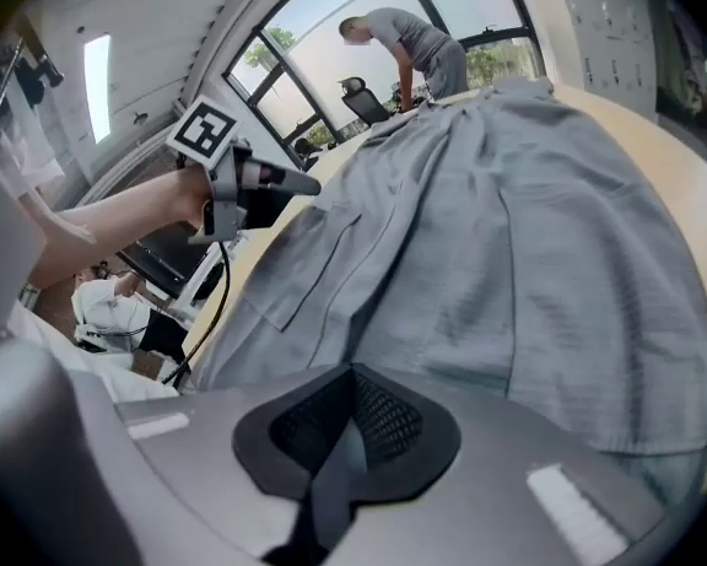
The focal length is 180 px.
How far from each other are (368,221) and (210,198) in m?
0.190

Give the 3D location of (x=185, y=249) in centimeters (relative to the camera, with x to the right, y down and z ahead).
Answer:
(-115.3, -21.6, 100.4)

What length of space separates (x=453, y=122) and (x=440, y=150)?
0.413 feet

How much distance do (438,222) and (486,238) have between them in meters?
0.049

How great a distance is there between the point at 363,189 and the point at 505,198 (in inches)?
7.67

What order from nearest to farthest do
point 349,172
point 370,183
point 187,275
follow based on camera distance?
point 370,183 < point 349,172 < point 187,275

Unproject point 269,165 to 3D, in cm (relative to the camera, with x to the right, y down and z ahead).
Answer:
(-10.5, -14.5, 19.2)

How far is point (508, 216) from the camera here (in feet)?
0.359

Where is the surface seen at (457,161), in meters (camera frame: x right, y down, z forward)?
(0.127, -0.148, 0.182)

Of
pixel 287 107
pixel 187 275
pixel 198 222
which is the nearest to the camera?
pixel 198 222

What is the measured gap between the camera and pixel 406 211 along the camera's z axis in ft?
0.576

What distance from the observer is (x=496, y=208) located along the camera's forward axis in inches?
4.71

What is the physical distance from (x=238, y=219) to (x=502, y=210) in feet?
0.911

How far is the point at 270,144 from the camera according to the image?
2.262 m

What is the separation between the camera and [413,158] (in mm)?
230

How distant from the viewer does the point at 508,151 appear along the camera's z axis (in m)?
0.137

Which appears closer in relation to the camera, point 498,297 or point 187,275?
point 498,297

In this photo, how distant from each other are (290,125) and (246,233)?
6.609 ft

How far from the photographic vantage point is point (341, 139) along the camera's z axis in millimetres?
2094

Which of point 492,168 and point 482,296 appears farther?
point 492,168

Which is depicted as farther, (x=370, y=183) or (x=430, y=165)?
(x=370, y=183)

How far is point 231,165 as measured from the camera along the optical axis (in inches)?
6.09

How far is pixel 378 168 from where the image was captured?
28.1cm
